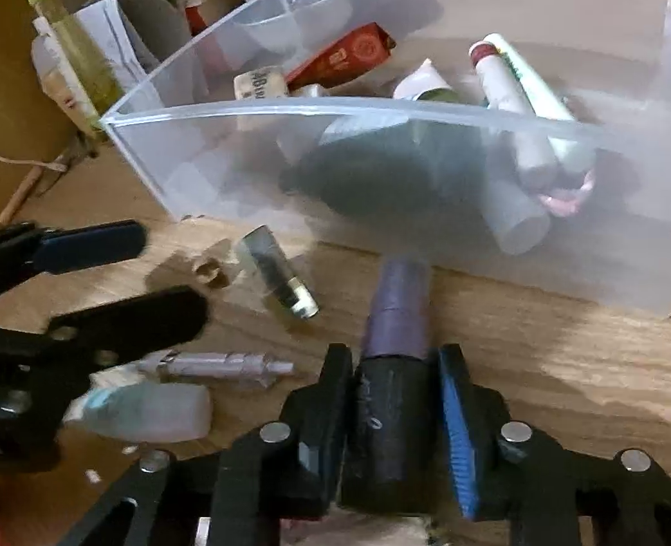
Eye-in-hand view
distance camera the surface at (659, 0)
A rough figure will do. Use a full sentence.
The depth at the surface at (659, 0) is 115 mm.
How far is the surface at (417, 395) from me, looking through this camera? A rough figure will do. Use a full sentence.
The surface at (417, 395) lies at roughly 102 mm from the camera.
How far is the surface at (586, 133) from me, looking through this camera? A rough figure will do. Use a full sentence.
From where the picture was taken, the surface at (586, 133) is about 69 mm away.
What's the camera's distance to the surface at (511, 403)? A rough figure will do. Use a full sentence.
The surface at (511, 403) is at a depth of 112 mm.
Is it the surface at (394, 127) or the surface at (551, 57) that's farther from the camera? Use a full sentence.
Comparing the surface at (394, 127) with the surface at (551, 57), the object at greater depth is the surface at (551, 57).
